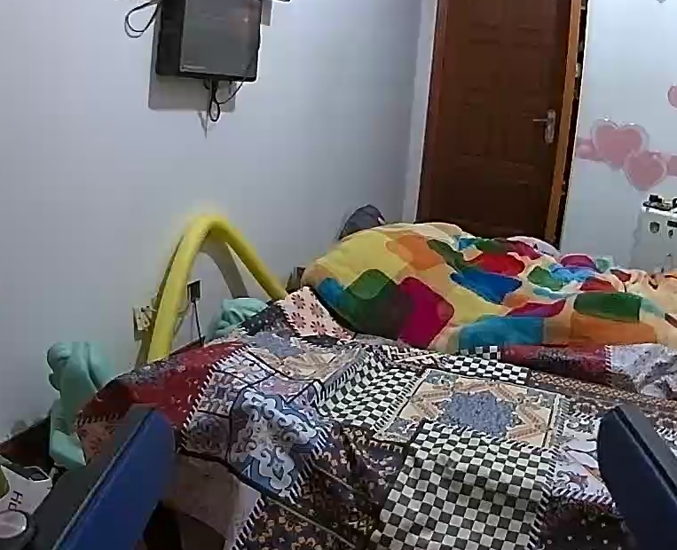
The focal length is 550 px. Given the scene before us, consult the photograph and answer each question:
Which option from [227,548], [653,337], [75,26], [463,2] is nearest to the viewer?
[227,548]

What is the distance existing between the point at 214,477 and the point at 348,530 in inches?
7.83

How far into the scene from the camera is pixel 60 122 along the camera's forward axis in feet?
3.834

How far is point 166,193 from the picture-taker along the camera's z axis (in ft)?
5.138

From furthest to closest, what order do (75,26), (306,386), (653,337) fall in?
1. (75,26)
2. (653,337)
3. (306,386)

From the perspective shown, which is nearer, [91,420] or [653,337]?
[91,420]

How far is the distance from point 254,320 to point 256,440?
1.373 ft

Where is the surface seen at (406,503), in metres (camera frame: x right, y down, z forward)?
(0.080, 0.283, 0.628)

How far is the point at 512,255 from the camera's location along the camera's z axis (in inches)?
57.68

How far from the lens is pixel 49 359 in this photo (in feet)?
3.667

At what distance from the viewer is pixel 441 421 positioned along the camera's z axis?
753 mm

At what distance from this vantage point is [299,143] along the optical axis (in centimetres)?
220.1

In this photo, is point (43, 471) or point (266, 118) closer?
point (43, 471)

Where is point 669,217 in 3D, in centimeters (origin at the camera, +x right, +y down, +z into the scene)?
(137.2, -23.5, 196.0)

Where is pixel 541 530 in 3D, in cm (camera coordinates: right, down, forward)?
(24.2, 31.6, 58.1)

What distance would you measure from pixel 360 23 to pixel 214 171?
48.33 inches

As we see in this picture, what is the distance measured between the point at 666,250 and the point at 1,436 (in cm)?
243.1

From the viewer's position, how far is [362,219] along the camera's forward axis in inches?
106.64

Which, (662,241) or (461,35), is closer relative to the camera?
(662,241)

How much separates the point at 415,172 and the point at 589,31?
1491 mm

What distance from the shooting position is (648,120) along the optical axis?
7.247 feet

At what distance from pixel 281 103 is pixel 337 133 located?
0.522 meters

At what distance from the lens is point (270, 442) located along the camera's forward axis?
0.673 meters
